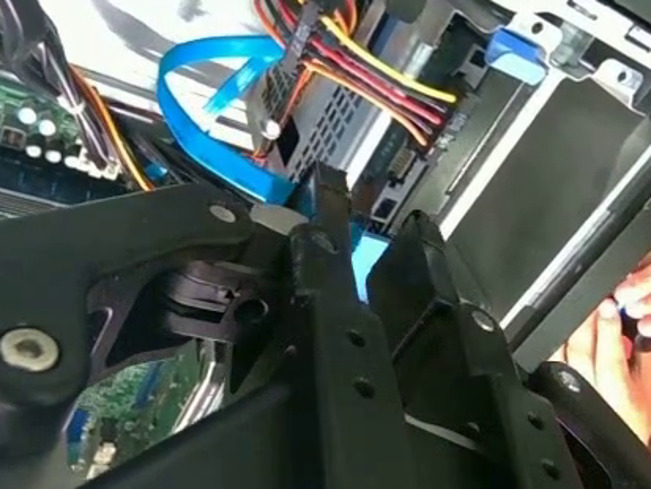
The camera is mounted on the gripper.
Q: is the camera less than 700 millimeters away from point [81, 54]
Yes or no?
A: Yes.
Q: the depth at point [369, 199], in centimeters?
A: Approximately 20.6 centimeters.
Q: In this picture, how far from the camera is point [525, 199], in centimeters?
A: Approximately 26.5 centimeters.
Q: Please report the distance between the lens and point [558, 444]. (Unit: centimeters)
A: Approximately 9.2 centimeters.
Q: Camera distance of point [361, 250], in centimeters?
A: Approximately 20.8 centimeters.
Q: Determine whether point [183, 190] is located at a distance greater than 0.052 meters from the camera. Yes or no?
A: Yes.
